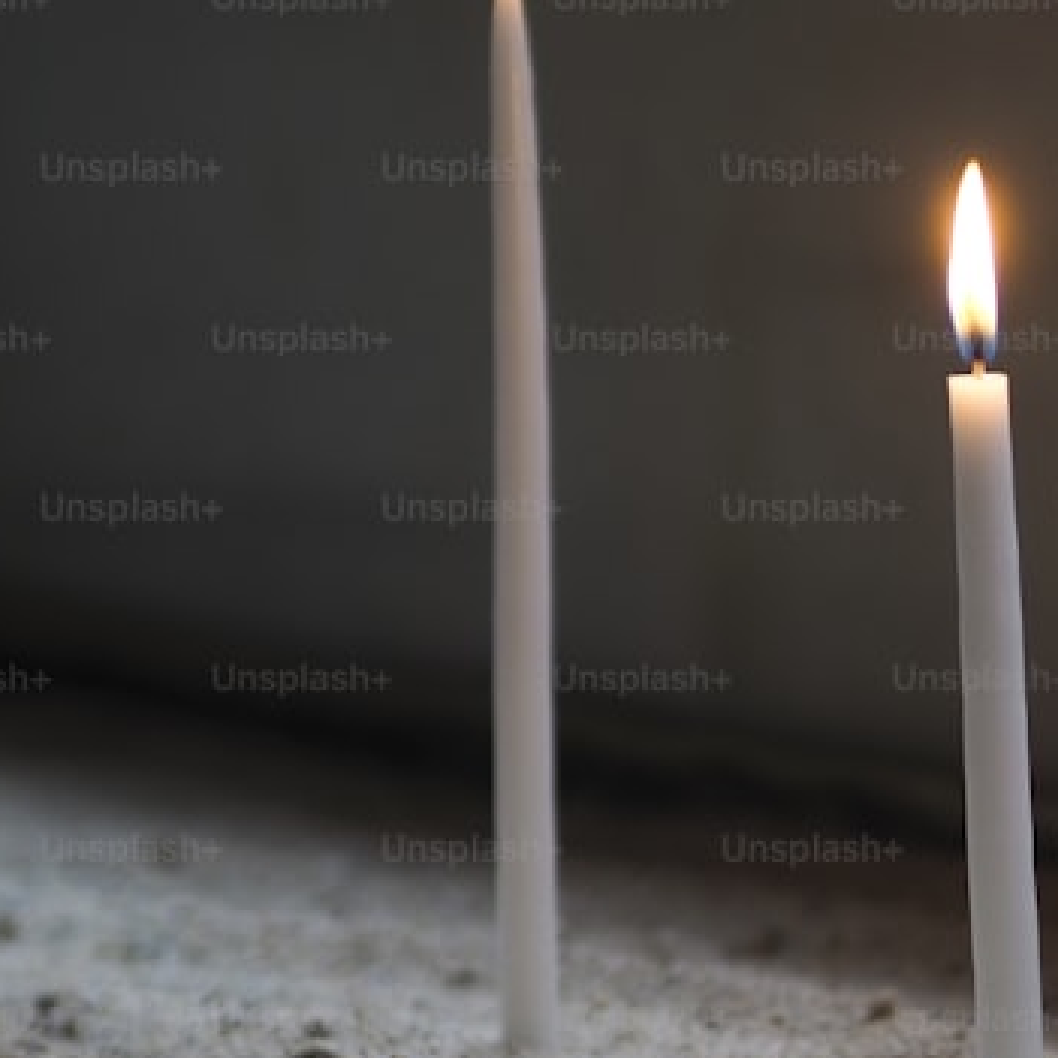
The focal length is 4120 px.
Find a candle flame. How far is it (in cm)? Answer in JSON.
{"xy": [975, 272], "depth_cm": 48.2}
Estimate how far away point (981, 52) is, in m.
0.676
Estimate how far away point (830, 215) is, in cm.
70.0
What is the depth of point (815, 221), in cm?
70.3
